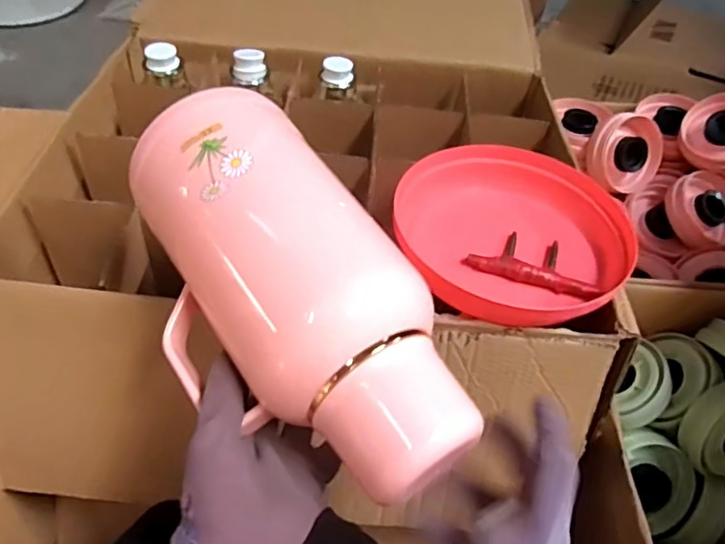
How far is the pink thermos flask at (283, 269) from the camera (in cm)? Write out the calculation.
Endpoints: (140, 135), (430, 483)
Actual size: about 29.5 cm
Size in pixels = sqrt((430 - 140)^2 + (483 - 135)^2) = 453 px
Focal length: about 570 px
Distance = focal length * actual size / size in pixels = 570 * 29.5 / 453 = 37.1 cm
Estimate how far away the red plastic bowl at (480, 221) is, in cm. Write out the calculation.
Endpoints: (394, 235), (636, 235)
Actual size: about 24.3 cm
Size in pixels = 636 - 394 = 242 px
Distance = focal length * actual size / size in pixels = 570 * 24.3 / 242 = 57.2 cm
